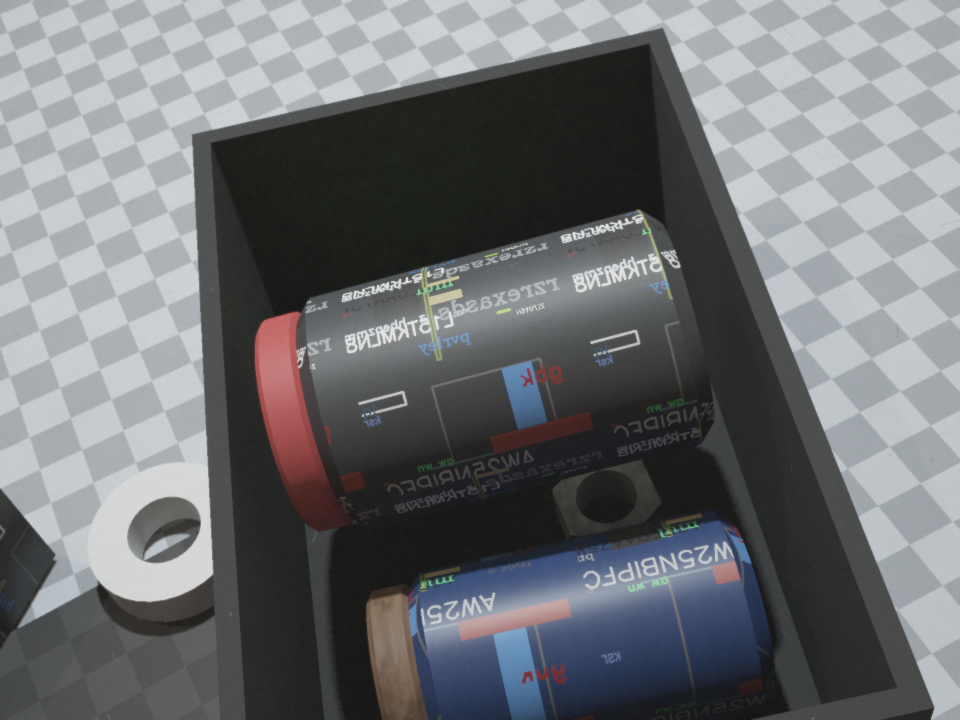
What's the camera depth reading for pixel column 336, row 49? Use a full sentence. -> Pixel column 336, row 49 appears at a camera distance of 0.761 metres.
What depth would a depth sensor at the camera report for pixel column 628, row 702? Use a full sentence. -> Pixel column 628, row 702 has a depth from the camera of 0.444 metres.
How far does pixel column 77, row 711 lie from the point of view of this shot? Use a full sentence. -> The camera is separated from pixel column 77, row 711 by 0.533 metres.
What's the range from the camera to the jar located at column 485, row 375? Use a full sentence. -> The z-distance from the camera to the jar located at column 485, row 375 is 0.433 metres.
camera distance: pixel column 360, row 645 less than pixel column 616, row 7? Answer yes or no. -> Yes.
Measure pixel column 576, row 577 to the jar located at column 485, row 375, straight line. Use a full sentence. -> Pixel column 576, row 577 and the jar located at column 485, row 375 are 0.079 metres apart.
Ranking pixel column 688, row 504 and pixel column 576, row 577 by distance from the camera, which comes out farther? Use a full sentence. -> Between pixel column 688, row 504 and pixel column 576, row 577, the more distant from the lens is pixel column 688, row 504.
